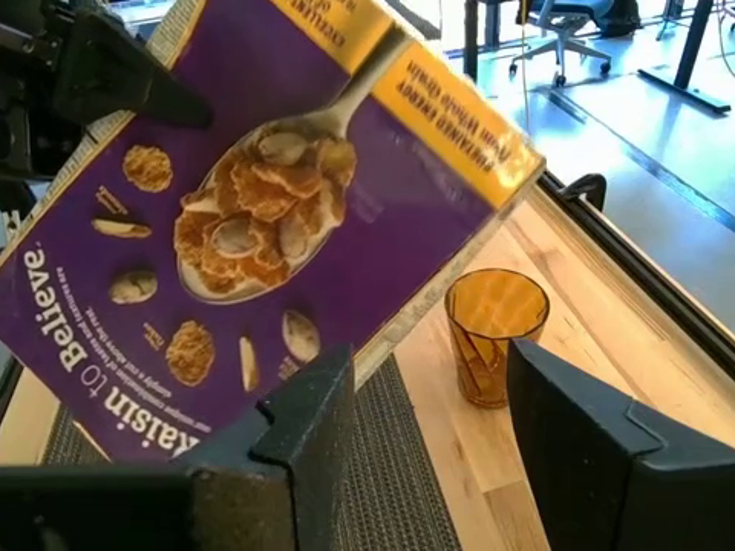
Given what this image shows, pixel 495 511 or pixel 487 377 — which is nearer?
pixel 495 511

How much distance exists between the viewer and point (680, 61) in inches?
127.76

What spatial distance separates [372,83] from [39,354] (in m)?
0.263

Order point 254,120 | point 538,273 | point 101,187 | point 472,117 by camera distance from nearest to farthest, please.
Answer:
point 472,117, point 254,120, point 101,187, point 538,273

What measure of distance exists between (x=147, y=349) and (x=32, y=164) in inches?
5.21

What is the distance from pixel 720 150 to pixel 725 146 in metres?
0.074

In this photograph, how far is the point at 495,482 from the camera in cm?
42.3

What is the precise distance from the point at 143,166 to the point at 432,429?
1.101 feet

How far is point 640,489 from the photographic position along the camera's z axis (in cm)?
5.6

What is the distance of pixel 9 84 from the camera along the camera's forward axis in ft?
0.905

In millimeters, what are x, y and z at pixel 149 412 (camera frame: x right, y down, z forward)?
(-135, 85, 311)

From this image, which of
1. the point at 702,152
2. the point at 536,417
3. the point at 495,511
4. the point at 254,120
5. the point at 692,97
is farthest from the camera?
the point at 692,97

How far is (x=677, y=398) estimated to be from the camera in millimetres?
463

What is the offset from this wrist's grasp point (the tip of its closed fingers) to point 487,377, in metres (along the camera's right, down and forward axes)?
(0.095, 0.073, 0.336)

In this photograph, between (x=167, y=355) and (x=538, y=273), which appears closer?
(x=167, y=355)

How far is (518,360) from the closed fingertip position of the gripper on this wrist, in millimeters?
20

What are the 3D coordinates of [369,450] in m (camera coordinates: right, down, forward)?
(0.003, 0.162, 0.460)

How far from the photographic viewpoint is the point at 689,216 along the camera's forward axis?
2187 mm

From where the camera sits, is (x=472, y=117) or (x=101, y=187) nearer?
(x=472, y=117)

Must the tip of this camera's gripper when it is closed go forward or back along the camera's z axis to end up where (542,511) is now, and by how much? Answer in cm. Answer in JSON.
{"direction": "back", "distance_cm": 2.4}

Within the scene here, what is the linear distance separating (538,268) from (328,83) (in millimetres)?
447

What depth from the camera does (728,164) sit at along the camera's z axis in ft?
8.169

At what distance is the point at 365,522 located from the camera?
0.410 m

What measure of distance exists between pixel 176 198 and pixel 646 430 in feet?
0.940

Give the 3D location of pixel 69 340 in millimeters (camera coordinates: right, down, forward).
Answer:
(-185, 40, 312)

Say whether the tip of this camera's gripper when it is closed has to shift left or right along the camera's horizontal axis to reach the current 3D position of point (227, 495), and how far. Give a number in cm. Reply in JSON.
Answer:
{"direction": "left", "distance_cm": 2.7}

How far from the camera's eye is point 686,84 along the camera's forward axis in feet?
10.648
